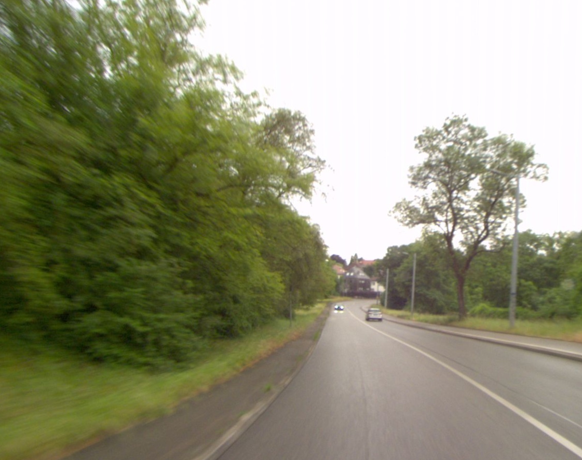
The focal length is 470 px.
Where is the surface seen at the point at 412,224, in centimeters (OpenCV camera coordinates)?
(989, -52, 3708)

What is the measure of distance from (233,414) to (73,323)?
543 centimetres

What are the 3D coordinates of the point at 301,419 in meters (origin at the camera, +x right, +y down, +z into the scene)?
(0.20, 3.00, 7.29)

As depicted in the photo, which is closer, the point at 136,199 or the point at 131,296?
the point at 131,296

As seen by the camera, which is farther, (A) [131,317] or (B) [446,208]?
(B) [446,208]

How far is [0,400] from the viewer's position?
24.5 feet

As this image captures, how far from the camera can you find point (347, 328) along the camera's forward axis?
3560 cm

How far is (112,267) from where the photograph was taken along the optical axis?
12742 millimetres

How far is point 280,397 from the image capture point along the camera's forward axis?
8.98 m

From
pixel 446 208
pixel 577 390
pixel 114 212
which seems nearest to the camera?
pixel 577 390

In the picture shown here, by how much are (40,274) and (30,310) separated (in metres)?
0.95

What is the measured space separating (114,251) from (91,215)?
104cm

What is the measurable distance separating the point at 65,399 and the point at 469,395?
6.76 meters

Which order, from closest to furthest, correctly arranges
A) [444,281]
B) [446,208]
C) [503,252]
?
1. [503,252]
2. [446,208]
3. [444,281]

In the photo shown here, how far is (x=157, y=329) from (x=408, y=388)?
5.79 metres

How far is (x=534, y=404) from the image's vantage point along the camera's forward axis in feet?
22.1

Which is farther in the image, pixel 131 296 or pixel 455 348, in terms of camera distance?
pixel 455 348

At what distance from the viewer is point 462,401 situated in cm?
751

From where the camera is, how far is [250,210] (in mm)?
14752

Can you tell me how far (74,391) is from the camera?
29.1 feet

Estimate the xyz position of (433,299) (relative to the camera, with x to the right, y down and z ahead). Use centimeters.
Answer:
(1894, 879, 5930)

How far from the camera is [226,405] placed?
8107 millimetres

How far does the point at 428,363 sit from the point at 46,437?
402 inches
